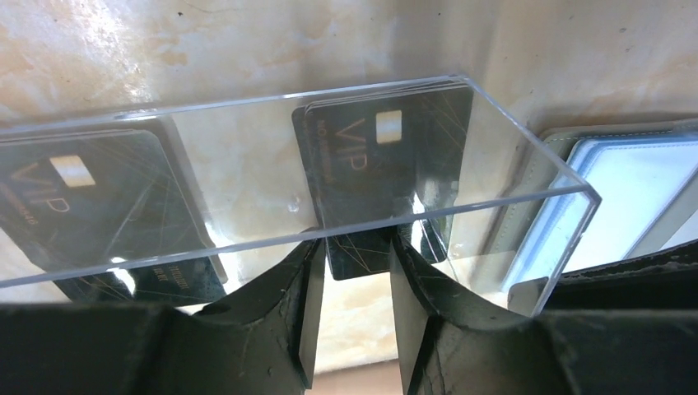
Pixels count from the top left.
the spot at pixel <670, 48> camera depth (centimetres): 12
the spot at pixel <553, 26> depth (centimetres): 11
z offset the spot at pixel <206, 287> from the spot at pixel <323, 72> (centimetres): 6
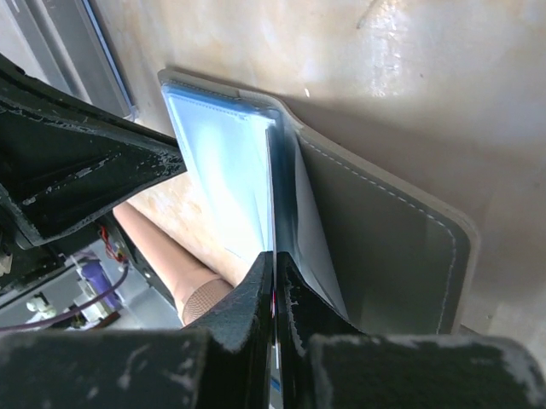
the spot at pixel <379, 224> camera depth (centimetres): 12
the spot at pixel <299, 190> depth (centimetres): 13
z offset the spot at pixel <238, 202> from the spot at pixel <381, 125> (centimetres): 7
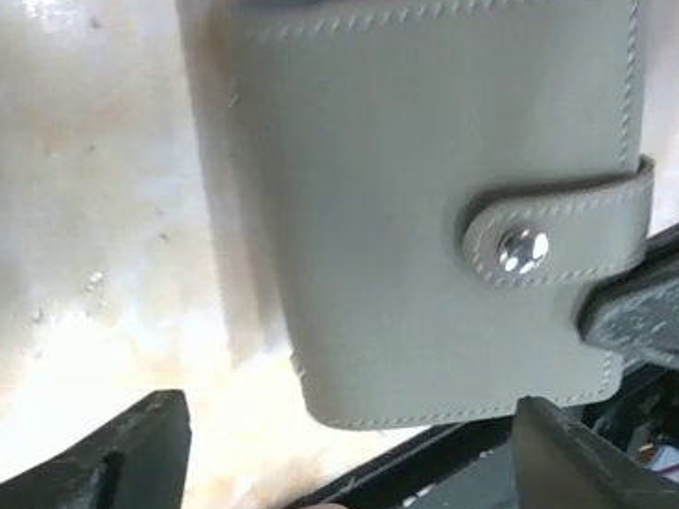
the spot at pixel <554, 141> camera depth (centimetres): 16
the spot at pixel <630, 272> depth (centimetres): 17
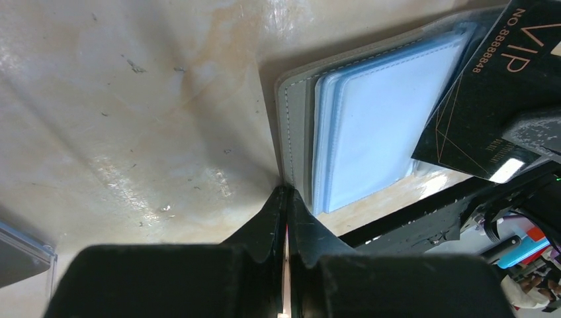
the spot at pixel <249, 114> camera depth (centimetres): 11
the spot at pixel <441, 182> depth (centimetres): 23
